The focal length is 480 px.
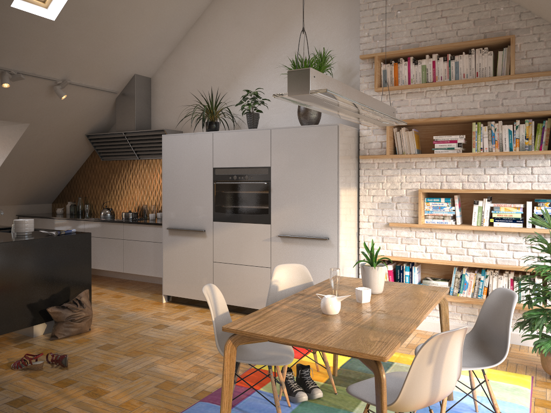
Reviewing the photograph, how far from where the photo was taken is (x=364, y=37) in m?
4.93

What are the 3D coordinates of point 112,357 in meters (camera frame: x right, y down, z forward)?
(-1.34, 1.41, 3.92)

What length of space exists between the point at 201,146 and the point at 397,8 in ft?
8.24

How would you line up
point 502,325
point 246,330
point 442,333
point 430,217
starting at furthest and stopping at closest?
point 430,217
point 502,325
point 246,330
point 442,333

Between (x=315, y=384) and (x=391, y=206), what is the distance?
7.10 ft

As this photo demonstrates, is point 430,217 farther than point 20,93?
No

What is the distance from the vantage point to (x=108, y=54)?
596 centimetres

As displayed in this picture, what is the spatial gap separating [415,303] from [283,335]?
3.08 ft

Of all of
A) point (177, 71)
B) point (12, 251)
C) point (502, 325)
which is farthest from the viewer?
point (177, 71)

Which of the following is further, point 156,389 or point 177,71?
point 177,71

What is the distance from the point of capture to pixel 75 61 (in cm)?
574

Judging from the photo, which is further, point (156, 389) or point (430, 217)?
point (430, 217)

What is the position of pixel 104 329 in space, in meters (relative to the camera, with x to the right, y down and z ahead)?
(-1.66, 1.40, 4.64)

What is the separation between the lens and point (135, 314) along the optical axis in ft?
17.0

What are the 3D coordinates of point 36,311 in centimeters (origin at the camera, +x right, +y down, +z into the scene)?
(-221, 116, 441)

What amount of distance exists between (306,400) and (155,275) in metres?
3.39

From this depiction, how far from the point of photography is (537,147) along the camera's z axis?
419cm

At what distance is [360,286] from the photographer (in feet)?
10.3

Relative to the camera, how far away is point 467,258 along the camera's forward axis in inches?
175

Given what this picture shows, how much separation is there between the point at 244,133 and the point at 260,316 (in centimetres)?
292

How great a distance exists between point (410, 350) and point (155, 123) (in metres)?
4.53

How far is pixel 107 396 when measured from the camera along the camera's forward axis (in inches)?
126

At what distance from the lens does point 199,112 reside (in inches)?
228
